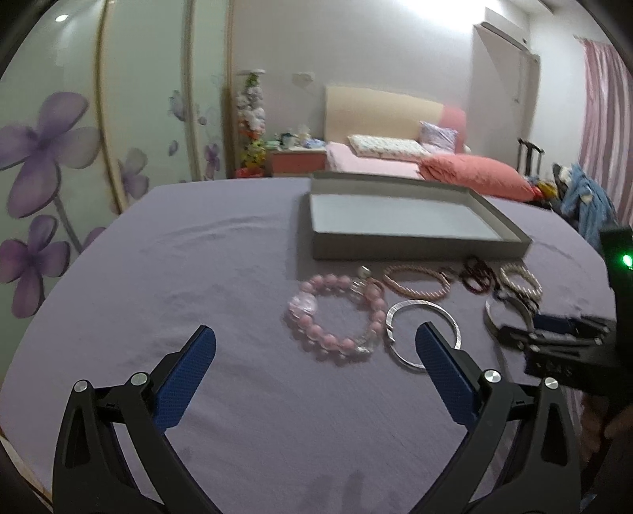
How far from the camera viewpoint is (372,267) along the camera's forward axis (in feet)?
0.83

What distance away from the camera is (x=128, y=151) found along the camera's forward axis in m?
0.70

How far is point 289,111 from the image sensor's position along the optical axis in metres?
1.94

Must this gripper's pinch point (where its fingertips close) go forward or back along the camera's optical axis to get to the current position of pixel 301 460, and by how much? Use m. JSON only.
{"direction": "back", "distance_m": 0.025}

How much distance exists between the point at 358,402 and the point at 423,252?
0.18 m

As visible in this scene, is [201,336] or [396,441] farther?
[396,441]

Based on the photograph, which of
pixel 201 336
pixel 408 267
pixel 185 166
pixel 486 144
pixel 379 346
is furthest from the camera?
pixel 486 144

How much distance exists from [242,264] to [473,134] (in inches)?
113.88

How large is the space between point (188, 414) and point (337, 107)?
2301 millimetres

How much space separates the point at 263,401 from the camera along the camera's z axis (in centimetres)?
13.7

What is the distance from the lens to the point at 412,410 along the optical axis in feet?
0.43

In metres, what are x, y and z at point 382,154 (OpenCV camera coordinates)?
(0.519, -0.803, 1.750)

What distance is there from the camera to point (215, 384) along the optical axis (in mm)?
142

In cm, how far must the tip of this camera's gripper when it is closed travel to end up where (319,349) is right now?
5.5

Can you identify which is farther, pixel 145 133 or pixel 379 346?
pixel 145 133

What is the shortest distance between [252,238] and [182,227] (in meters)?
0.12

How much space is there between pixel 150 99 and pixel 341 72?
5.517 ft

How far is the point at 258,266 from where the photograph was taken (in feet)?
0.81

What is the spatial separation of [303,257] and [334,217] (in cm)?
10.2

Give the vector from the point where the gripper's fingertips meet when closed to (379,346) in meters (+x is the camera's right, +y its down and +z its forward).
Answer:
(0.049, 0.034, 0.045)

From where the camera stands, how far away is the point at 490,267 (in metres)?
0.26

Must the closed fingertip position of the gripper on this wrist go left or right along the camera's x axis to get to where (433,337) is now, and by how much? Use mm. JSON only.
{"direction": "right", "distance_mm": 49}

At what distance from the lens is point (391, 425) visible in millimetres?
124

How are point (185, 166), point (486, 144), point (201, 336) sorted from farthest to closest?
point (486, 144)
point (185, 166)
point (201, 336)

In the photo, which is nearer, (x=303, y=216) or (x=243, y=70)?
(x=303, y=216)

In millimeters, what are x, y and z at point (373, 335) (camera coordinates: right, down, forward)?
(46, 62, 183)

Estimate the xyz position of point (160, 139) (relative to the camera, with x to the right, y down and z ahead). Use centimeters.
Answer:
(-77.7, -58.3, 93.0)
